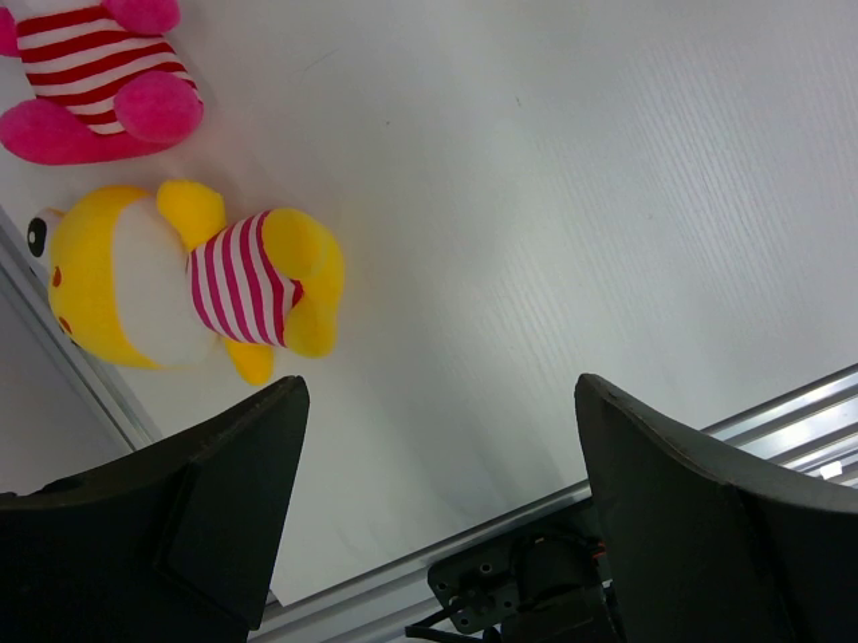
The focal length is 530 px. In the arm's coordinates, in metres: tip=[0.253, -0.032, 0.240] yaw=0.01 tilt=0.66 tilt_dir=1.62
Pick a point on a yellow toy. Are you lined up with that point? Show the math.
Yellow toy: pixel (153, 280)
Spot straight below the gripper: (454, 281)
Offset right in the image ≈ -0.172 m
Offset up in the image ≈ 0.012 m
Image right, in the arm's axes = (cos(yaw), sin(yaw)) = (cos(0.01), sin(0.01)) = (1.000, 0.010)
Image up, in the arm's axes = (-sin(yaw), cos(yaw)) = (-0.010, 1.000)
Move = offset right × image right + offset up × image up = -0.172 × (1.000, 0.010) + 0.012 × (-0.010, 1.000) = (-0.172, 0.010) m
New position = tip + move = (0.253, -0.032) + (-0.172, 0.010) = (0.081, -0.022) m
Distance to move = √((-0.172)² + 0.010²) = 0.172 m
Lined up (within 0.02 m)? 0.172 ≥ 0.02, so no
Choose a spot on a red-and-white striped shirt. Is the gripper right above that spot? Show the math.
Red-and-white striped shirt: pixel (78, 56)
Spot straight below the gripper: (454, 281)
Offset right in the image ≈ -0.198 m
Offset up in the image ≈ 0.132 m
Image right, in the arm's axes = (cos(yaw), sin(yaw)) = (cos(0.01), sin(0.01)) = (1.000, 0.010)
Image up, in the arm's axes = (-sin(yaw), cos(yaw)) = (-0.010, 1.000)
Move = offset right × image right + offset up × image up = -0.198 × (1.000, 0.010) + 0.132 × (-0.010, 1.000) = (-0.199, 0.130) m
New position = tip + move = (0.253, -0.032) + (-0.199, 0.130) = (0.054, 0.098) m
Distance to move = √((-0.199)² + 0.130²) = 0.238 m
Lined up (within 0.02 m)? 0.238 ≥ 0.02, so no
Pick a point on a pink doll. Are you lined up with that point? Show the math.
Pink doll: pixel (117, 94)
Spot straight below the gripper: (454, 281)
Offset right in the image ≈ -0.174 m
Offset up in the image ≈ 0.112 m
Image right, in the arm's axes = (cos(yaw), sin(yaw)) = (cos(0.01), sin(0.01)) = (1.000, 0.010)
Image up, in the arm's axes = (-sin(yaw), cos(yaw)) = (-0.010, 1.000)
Move = offset right × image right + offset up × image up = -0.174 × (1.000, 0.010) + 0.112 × (-0.010, 1.000) = (-0.175, 0.110) m
New position = tip + move = (0.253, -0.032) + (-0.175, 0.110) = (0.078, 0.078) m
Distance to move = √((-0.175)² + 0.110²) = 0.207 m
Lined up (within 0.02 m)? 0.207 ≥ 0.02, so no
